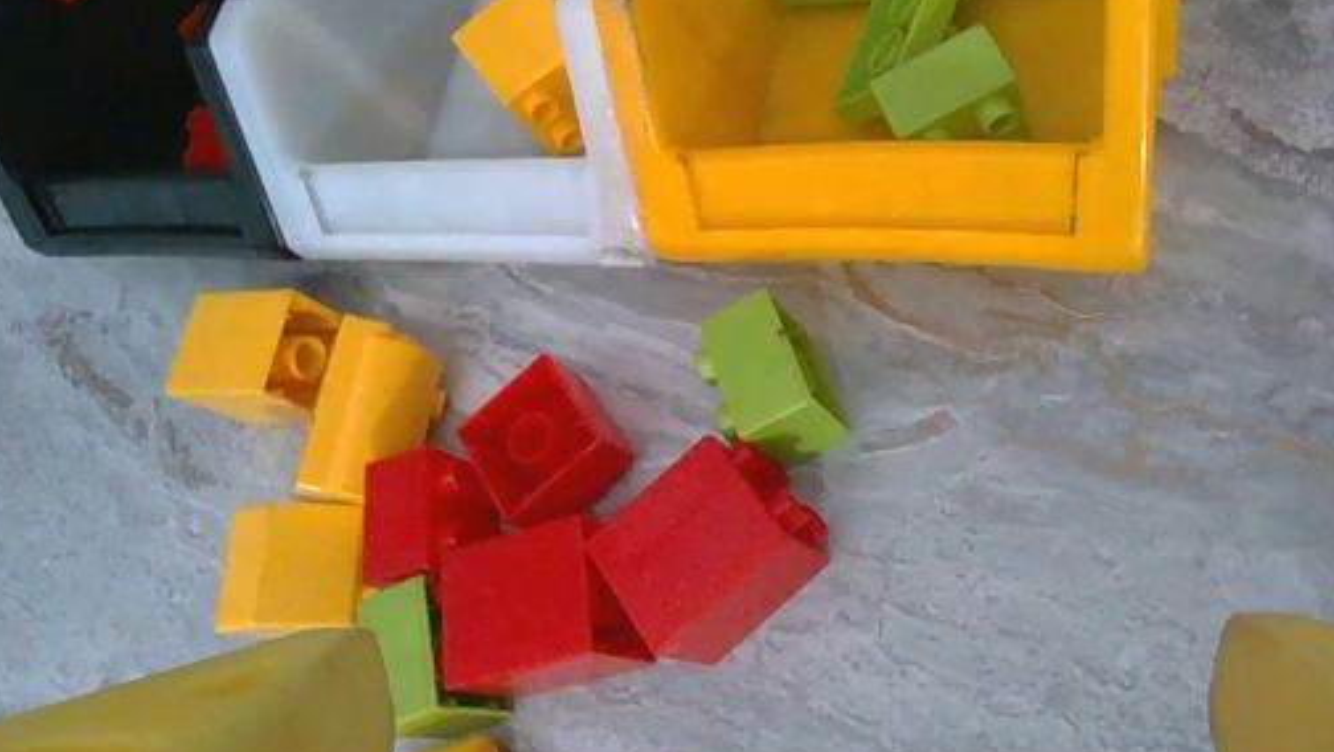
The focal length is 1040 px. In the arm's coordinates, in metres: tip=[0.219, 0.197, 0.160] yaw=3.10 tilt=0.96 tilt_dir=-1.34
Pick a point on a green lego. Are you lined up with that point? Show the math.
Green lego: at (774, 374)
Spot straight below the gripper: (1050, 744)
Error right in the picture ≈ -0.047 m
Error up in the picture ≈ 0.077 m
Picture right, in the arm's axes = (cos(yaw), sin(yaw)) = (cos(3.10), sin(3.10)) = (-0.999, 0.042)
Picture up, in the arm's axes = (-sin(yaw), cos(yaw)) = (-0.042, -0.999)
Move = error right × picture right + error up × picture up = -0.047 × (-0.999, 0.042) + 0.077 × (-0.042, -0.999) = (0.044, -0.079) m
Goal = tip + move = (0.219, 0.197) + (0.044, -0.079) = (0.263, 0.118) m
Distance to move = √(0.044² + (-0.079)²) = 0.090 m
Lined up (within 0.02 m)? 0.090 ≥ 0.02, so no
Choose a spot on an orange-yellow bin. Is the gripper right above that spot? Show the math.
Orange-yellow bin: at (866, 202)
Spot straight below the gripper: (1050, 744)
Error right in the picture ≈ -0.022 m
Error up in the picture ≈ 0.113 m
Picture right, in the arm's axes = (cos(yaw), sin(yaw)) = (cos(3.10), sin(3.10)) = (-0.999, 0.042)
Picture up, in the arm's axes = (-sin(yaw), cos(yaw)) = (-0.042, -0.999)
Move = error right × picture right + error up × picture up = -0.022 × (-0.999, 0.042) + 0.113 × (-0.042, -0.999) = (0.017, -0.114) m
Goal = tip + move = (0.219, 0.197) + (0.017, -0.114) = (0.236, 0.083) m
Distance to move = √(0.017² + (-0.114)²) = 0.115 m
Lined up (within 0.02 m)? 0.115 ≥ 0.02, so no
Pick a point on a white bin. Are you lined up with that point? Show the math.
White bin: at (443, 207)
Spot straight below the gripper: (1050, 744)
Error right in the picture ≈ -0.139 m
Error up in the picture ≈ 0.135 m
Picture right, in the arm's axes = (cos(yaw), sin(yaw)) = (cos(3.10), sin(3.10)) = (-0.999, 0.042)
Picture up, in the arm's axes = (-sin(yaw), cos(yaw)) = (-0.042, -0.999)
Move = error right × picture right + error up × picture up = -0.139 × (-0.999, 0.042) + 0.135 × (-0.042, -0.999) = (0.133, -0.141) m
Goal = tip + move = (0.219, 0.197) + (0.133, -0.141) = (0.352, 0.056) m
Distance to move = √(0.133² + (-0.141)²) = 0.194 m
Lined up (within 0.02 m)? 0.194 ≥ 0.02, so no
